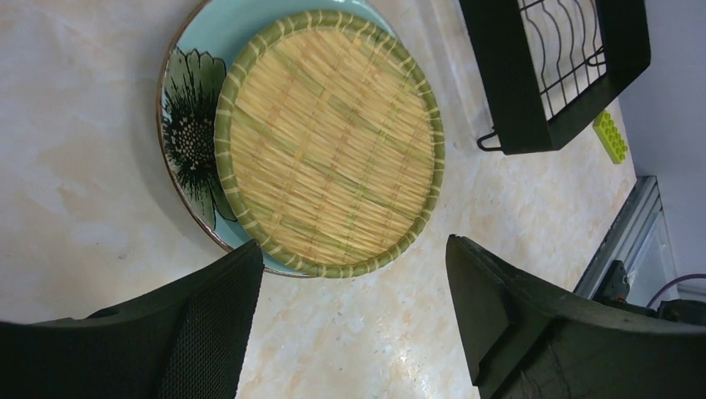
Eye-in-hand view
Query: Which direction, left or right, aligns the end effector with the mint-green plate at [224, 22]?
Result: left
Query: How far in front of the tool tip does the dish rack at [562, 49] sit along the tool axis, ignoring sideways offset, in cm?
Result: 32.8
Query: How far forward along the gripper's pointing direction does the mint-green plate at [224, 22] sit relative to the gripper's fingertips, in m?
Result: 0.132
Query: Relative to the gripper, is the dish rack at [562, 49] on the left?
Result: no
